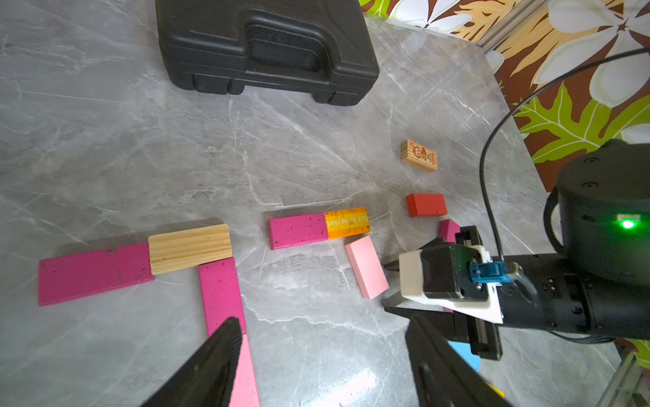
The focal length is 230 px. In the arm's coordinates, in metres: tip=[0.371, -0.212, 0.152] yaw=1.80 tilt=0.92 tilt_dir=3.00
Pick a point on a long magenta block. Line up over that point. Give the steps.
Long magenta block: at (92, 273)
Going straight down, the gripper lands at: (261, 310)
Gap right in the picture ≈ -0.123 m
Gap up in the picture ≈ 0.028 m
Picture right, in the arm's axes = (cos(yaw), sin(yaw)) = (cos(1.80), sin(1.80)) = (-0.227, 0.974)
Picture up, in the arm's axes = (-sin(yaw), cos(yaw)) = (-0.974, -0.227)
Move = gap right * picture right + gap up * picture up = -0.123 * (-0.227, 0.974) + 0.028 * (-0.974, -0.227) = (0.001, -0.126) m
New position = tip + move = (0.371, -0.212) + (0.001, -0.126) = (0.372, -0.338) m
Length of the move = sqrt(0.001^2 + (-0.126)^2) = 0.126 m
Lined up already (within 0.02 m)? 0.126 >= 0.02, so no
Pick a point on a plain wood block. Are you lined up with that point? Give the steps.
Plain wood block: at (190, 248)
Going straight down, the gripper lands at: (261, 310)
Gap right in the picture ≈ -0.066 m
Gap up in the picture ≈ 0.048 m
Picture right, in the arm's axes = (cos(yaw), sin(yaw)) = (cos(1.80), sin(1.80)) = (-0.227, 0.974)
Picture up, in the arm's axes = (-sin(yaw), cos(yaw)) = (-0.974, -0.227)
Move = gap right * picture right + gap up * picture up = -0.066 * (-0.227, 0.974) + 0.048 * (-0.974, -0.227) = (-0.032, -0.075) m
New position = tip + move = (0.371, -0.212) + (-0.032, -0.075) = (0.339, -0.287) m
Length of the move = sqrt((-0.032)^2 + (-0.075)^2) = 0.082 m
Lined up (within 0.02 m)? 0.082 >= 0.02, so no
